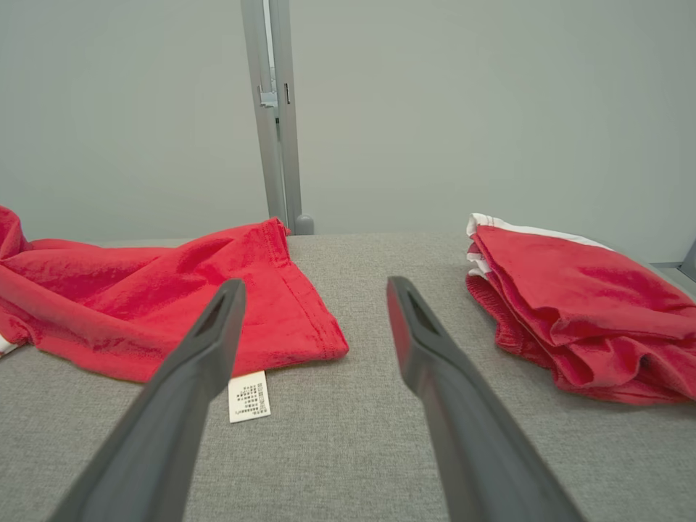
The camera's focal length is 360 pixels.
Question: How far is the spot at 564,286 away from the spot at 678,152 (centimeters)? Digits only.
Answer: 61.4

Question: I'd like the distance from the camera to the spot at 455,204. (Unit: centimeters) Digits only.
Answer: 70.7

Question: Has the spot at 678,152 got more than 40 centimetres of space between it and the camera? Write 1 for yes and 0 for no.
Answer: 1

Question: Based on this photo, what's the distance between the spot at 455,204 and the spot at 611,381 (centimeters)? Digits only.
Answer: 51.8

Question: In this image, is the spot at 411,481 over 29 centimetres away from the camera? Write 1 for yes and 0 for no.
Answer: 0

Question: Need depth of the spot at 27,407 from the camera. (Unit: centimeters) Digits only.
Answer: 21.3

